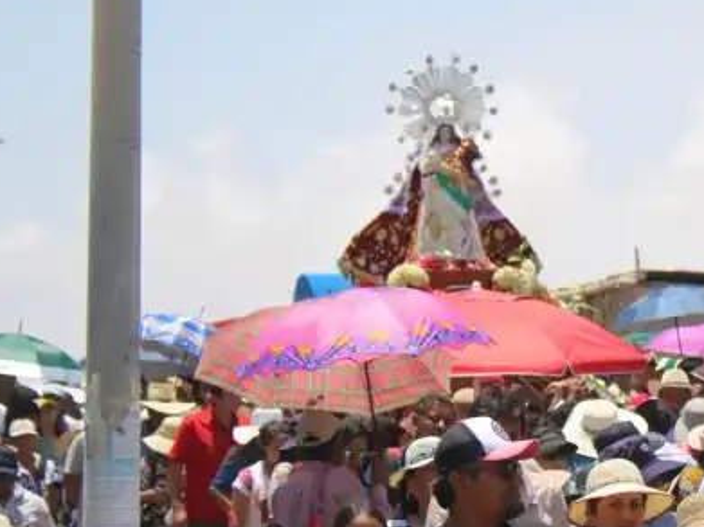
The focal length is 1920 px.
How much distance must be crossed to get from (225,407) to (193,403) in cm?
575

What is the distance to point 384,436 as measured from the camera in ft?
41.5

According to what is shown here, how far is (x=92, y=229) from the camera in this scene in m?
7.29

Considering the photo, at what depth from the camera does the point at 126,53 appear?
7.41 meters

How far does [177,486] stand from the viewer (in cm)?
1281

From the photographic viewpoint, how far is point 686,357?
67.2 feet

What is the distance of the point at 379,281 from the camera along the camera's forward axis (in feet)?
71.4

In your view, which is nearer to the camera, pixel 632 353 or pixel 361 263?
pixel 632 353

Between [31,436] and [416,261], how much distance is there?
7.40 metres

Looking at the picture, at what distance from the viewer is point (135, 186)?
7366 millimetres

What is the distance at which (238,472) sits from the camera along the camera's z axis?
11.6 metres

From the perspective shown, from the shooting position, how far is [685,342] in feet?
68.6

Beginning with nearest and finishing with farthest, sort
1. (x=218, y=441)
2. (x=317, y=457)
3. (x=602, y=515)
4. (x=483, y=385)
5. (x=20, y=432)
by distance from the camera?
(x=602, y=515), (x=317, y=457), (x=218, y=441), (x=20, y=432), (x=483, y=385)

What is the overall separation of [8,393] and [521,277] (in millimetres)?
5528

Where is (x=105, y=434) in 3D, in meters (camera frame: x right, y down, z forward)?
(-0.92, 0.64, 7.21)

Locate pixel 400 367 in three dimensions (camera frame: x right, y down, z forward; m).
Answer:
(0.31, 0.67, 12.32)

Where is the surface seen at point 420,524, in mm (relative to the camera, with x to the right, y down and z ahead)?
(349, 1338, 9807)

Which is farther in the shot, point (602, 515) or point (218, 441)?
point (218, 441)

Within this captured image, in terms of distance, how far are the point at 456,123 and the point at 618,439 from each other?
44.3 ft

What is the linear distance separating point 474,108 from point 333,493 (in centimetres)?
1335

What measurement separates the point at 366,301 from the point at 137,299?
14.4 ft

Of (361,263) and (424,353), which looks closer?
(424,353)

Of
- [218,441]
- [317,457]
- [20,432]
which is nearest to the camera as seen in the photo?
[317,457]
